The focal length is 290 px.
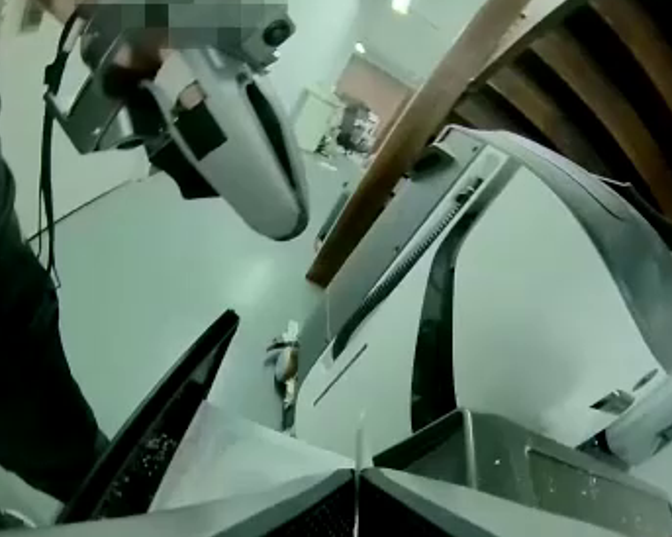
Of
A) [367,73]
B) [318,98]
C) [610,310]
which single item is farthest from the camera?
[367,73]

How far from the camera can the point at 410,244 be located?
57.6 cm

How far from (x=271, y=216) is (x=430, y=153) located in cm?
57.2

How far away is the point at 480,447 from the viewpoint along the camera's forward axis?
13.1 centimetres

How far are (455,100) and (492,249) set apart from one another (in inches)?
42.00

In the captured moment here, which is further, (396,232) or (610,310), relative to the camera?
(396,232)

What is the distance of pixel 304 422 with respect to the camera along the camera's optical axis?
67.4 cm

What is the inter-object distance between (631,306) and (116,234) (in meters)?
1.80

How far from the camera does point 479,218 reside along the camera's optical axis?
1.447 feet

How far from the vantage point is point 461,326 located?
40.5 centimetres

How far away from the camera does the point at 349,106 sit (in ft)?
16.50

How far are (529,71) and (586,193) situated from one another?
42.09 inches

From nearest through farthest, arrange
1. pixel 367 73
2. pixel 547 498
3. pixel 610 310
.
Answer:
pixel 547 498 → pixel 610 310 → pixel 367 73

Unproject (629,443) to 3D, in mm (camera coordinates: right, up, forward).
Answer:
(912, -500, 549)

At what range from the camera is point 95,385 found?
742mm

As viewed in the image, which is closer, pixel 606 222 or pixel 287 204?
pixel 287 204

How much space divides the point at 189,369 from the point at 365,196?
1.41m

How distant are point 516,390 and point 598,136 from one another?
136.6 centimetres

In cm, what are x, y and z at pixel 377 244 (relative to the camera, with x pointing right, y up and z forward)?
(10.0, 6.2, 73.1)

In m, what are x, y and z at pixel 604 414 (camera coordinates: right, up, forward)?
(0.453, -0.227, 0.340)

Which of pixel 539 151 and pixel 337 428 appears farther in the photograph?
pixel 337 428

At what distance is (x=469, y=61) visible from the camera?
107.1 cm

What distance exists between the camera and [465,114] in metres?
1.31
